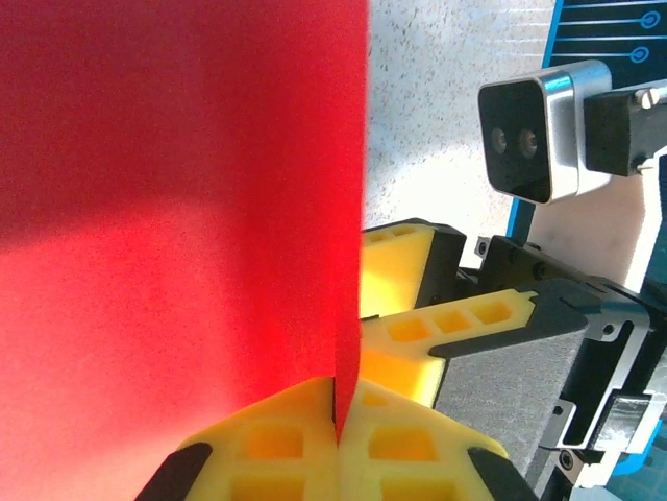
Prompt: Does the point at <666, 117> sit beyond the 3 in mark from the camera? (Y/N)
Response: Y

Prompt: Who is nearer to the camera, the point at <253, 440> or the point at <569, 121>? Reply in plain English.
Response: It's the point at <253, 440>.

Prompt: Let me check the distance from the point at <569, 121> to the point at <141, 84>. Report lengths in inches. Reply in plain English.
Response: About 5.0 in.

Prompt: The point at <138, 221> is how far from the camera in inches? Reply in plain English.
Response: Roughly 4.6 in from the viewpoint.

Prompt: How far away does the point at <514, 429> sit from the point where this was shot in inches? Reply in plain English.
Response: The depth is 4.1 in.

Prompt: what's the real distance the point at <666, 117> to the point at <138, 221>
Report lengths in inches. Reply in plain English.
Response: 6.2 in

